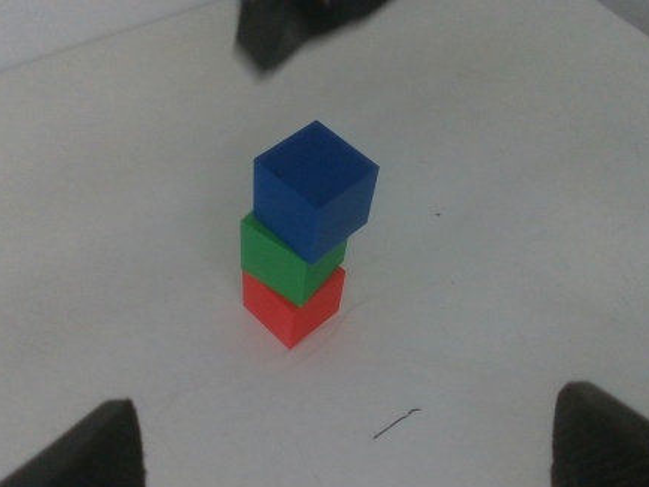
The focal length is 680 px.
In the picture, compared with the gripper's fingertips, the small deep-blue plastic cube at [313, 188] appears higher.
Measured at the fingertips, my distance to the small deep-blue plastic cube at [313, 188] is 10.5 inches.
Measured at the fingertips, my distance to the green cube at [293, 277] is 12.0 inches.
